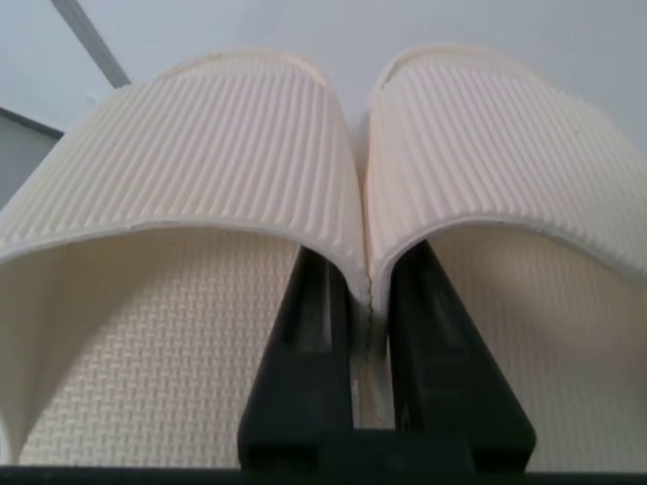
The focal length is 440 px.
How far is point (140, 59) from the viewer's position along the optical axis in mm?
856

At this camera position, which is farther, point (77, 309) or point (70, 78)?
point (70, 78)

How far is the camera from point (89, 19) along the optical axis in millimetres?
827

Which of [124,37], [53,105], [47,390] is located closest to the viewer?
[47,390]

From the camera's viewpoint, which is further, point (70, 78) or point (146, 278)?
point (70, 78)

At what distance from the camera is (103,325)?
13.5cm

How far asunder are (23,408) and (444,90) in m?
0.155

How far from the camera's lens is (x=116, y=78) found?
0.946 metres

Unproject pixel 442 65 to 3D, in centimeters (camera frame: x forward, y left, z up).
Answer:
(15.5, -4.2, 6.3)

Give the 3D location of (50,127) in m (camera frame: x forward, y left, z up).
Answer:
(1.511, 0.931, 0.394)

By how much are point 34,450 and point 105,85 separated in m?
1.074

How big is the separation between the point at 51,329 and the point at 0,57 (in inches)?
55.96

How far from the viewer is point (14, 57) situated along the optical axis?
1152 mm

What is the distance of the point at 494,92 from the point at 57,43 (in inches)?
43.80

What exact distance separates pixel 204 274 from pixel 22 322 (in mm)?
52

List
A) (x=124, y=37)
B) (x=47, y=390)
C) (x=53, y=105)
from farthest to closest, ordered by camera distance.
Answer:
(x=53, y=105)
(x=124, y=37)
(x=47, y=390)

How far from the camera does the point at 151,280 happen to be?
0.471 ft

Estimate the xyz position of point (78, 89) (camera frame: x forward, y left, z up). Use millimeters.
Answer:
(1124, 621, 389)

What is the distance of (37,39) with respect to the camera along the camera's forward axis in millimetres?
1002

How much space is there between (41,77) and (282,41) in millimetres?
904

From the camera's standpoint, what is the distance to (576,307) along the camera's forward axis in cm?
13.1

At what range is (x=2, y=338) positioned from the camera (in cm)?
11.9

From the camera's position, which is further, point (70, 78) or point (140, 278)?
point (70, 78)
